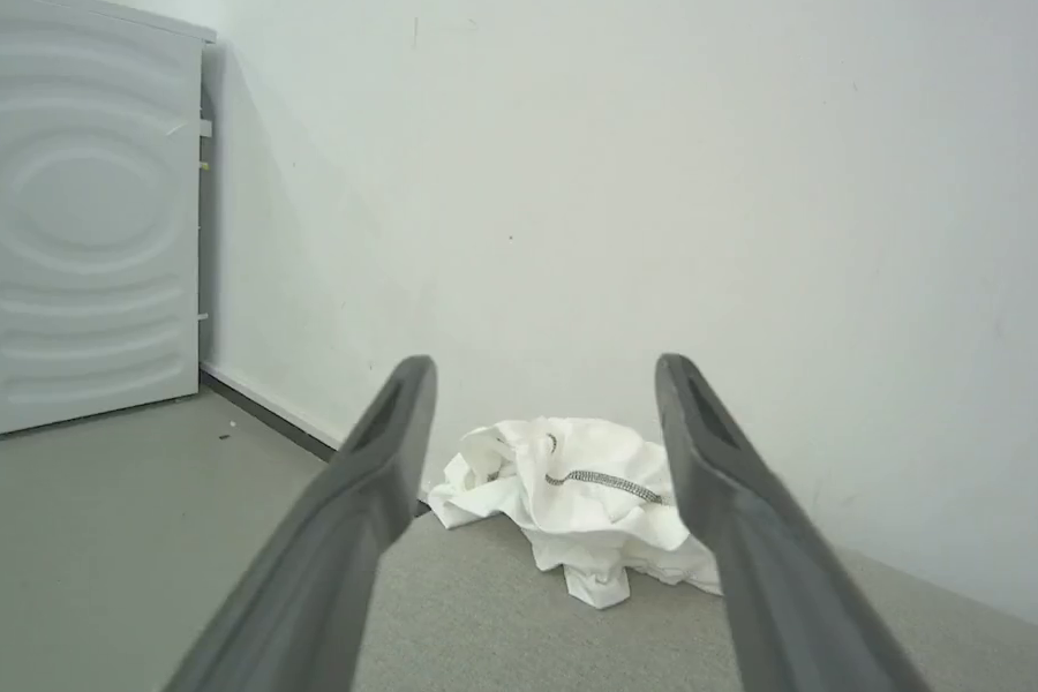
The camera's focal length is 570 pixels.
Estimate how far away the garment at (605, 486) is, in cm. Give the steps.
Actual size ≈ 12.5 cm
Opposite edges: (562, 565), (636, 431)
Size in pixels = √((636 − 562)² + (565 − 431)²) = 153 px
Distance from the camera = focal length × actual size / size in pixels = 570 × 12.5 / 153 = 46.6 cm
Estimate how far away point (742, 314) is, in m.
0.706
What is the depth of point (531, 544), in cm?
43.7
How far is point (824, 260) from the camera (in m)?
0.648
